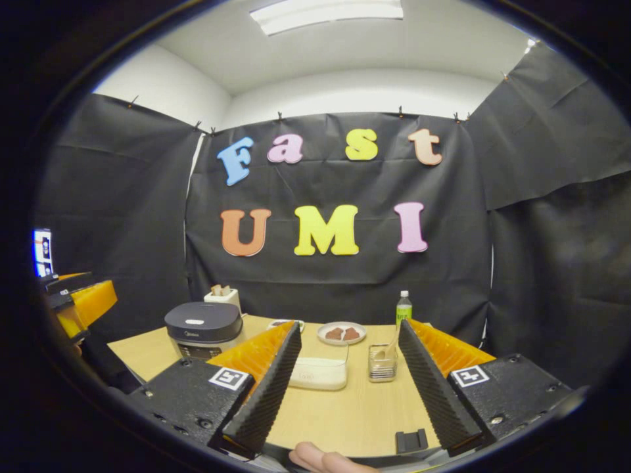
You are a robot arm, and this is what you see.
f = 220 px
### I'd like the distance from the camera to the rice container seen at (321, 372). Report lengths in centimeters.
43.9 centimeters

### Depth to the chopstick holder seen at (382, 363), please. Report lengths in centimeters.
45.0 centimeters

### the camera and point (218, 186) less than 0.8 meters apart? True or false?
False

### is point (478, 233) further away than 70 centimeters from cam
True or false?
True

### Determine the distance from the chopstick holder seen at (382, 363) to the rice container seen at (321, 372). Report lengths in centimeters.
16.7 centimeters

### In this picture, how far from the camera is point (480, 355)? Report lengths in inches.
2.5 inches

